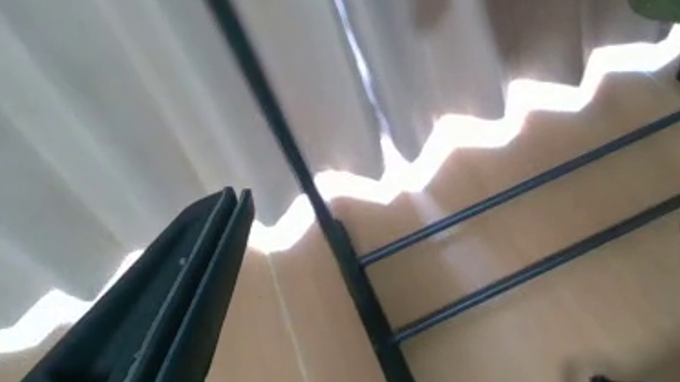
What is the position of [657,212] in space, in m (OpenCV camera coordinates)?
(0.505, 0.033, 0.892)

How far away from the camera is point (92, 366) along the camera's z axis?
112 millimetres

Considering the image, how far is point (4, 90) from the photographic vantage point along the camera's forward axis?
0.86 meters

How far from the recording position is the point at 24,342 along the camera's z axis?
115.2cm

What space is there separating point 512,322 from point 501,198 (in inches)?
9.32

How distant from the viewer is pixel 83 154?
947mm

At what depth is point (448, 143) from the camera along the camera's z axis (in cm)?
111.8

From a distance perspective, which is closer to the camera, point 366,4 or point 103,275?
point 366,4

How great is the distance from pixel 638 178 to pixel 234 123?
670 millimetres

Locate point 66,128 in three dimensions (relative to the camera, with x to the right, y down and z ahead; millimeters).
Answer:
(-380, -86, 908)

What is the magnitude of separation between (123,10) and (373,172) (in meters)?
0.48

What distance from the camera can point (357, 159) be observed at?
1.09 m

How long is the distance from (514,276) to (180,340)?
854 mm

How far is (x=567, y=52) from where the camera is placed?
3.435 feet

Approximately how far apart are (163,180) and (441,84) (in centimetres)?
49.3

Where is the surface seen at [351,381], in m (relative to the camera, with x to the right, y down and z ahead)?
(0.020, 0.292, 0.906)

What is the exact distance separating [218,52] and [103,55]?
0.15 metres

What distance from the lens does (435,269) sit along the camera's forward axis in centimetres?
97.7

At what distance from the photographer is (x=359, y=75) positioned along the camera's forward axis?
965 millimetres

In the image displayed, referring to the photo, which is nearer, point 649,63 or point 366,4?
point 366,4
